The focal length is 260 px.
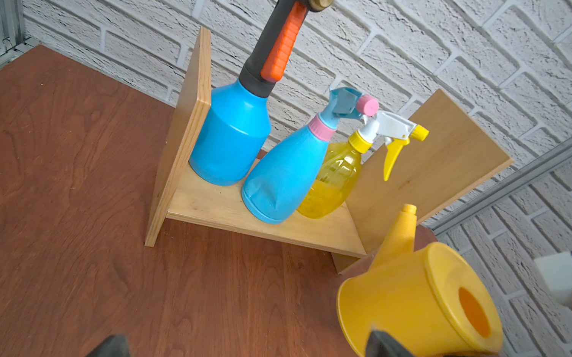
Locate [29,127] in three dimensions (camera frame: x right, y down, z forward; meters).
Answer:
(-0.374, -0.071, 0.329)

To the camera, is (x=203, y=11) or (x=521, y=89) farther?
(x=521, y=89)

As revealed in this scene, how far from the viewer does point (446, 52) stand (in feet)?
1.875

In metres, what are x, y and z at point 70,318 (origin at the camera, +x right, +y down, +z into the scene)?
(-0.225, 0.137, 0.228)

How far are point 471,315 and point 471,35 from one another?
19.84 inches

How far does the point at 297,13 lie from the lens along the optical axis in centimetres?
25.0

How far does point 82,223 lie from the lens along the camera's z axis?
0.292 metres

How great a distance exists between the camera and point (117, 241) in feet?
0.993

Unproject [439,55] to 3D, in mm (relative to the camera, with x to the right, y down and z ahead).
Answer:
(296, -223, 573)

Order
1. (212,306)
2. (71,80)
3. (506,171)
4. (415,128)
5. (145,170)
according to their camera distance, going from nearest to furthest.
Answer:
(212,306) < (415,128) < (145,170) < (71,80) < (506,171)

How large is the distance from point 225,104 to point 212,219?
13.3 cm

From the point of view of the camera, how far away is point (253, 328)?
33.7 cm

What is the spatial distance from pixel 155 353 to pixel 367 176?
0.427 m

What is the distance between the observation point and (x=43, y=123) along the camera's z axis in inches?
13.58

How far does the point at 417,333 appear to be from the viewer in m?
0.241

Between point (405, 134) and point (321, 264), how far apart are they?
10.32 inches

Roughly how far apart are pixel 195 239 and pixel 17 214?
21.5cm

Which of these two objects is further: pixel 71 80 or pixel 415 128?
pixel 71 80

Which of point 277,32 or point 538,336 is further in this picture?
point 538,336

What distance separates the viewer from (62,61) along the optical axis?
0.439 m

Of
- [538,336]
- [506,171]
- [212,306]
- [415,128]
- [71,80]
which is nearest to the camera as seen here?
[212,306]

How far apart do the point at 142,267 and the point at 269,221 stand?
0.586 ft

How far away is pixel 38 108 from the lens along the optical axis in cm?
35.5
